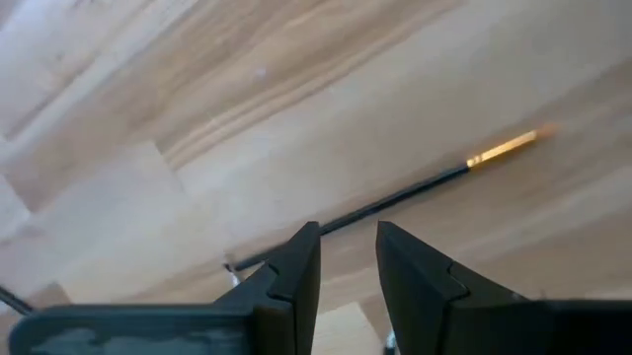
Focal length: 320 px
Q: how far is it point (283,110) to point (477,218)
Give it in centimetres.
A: Approximately 10 centimetres
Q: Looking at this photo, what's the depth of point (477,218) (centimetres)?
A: Approximately 14 centimetres
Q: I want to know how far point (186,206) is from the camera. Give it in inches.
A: Approximately 7 inches
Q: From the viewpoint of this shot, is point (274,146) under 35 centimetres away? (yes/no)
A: Yes
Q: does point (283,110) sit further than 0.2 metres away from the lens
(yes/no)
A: No
